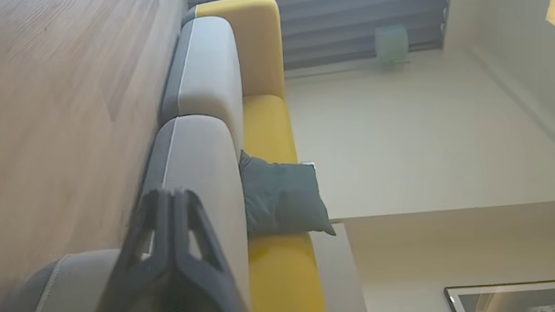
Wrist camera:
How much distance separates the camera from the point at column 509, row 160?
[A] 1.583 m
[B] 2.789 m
B
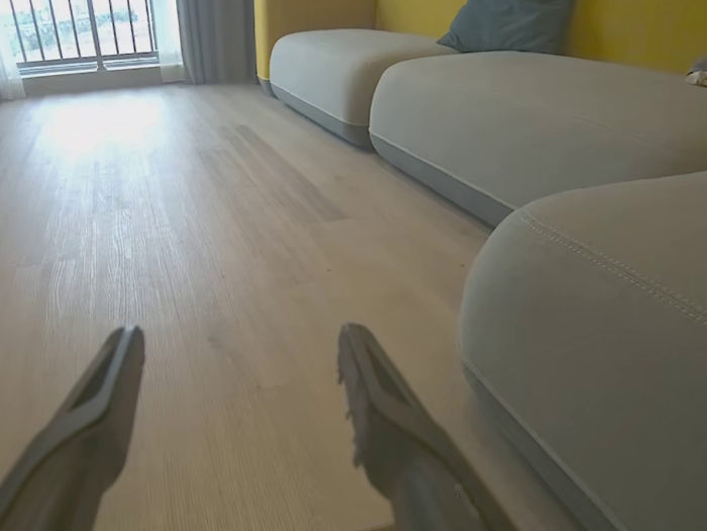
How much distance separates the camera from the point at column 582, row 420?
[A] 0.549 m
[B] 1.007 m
A
